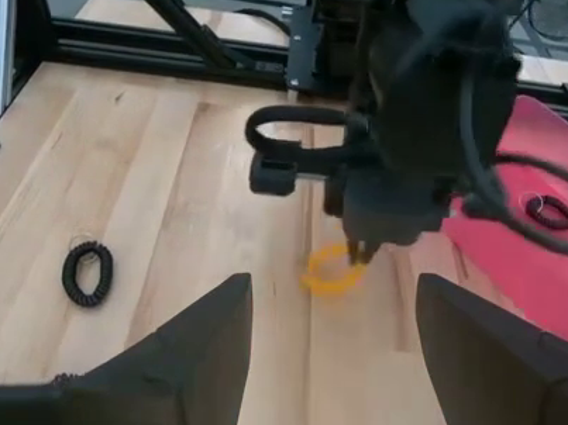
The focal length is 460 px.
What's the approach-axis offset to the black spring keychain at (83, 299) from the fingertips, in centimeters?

20.9 cm

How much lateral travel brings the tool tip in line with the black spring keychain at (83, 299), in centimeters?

17.4 cm left

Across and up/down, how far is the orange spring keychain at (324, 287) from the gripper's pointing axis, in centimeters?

1.4 cm right, 14.0 cm down

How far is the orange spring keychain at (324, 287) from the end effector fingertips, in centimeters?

28.7 cm

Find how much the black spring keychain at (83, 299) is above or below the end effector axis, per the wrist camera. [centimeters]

12.7 cm down

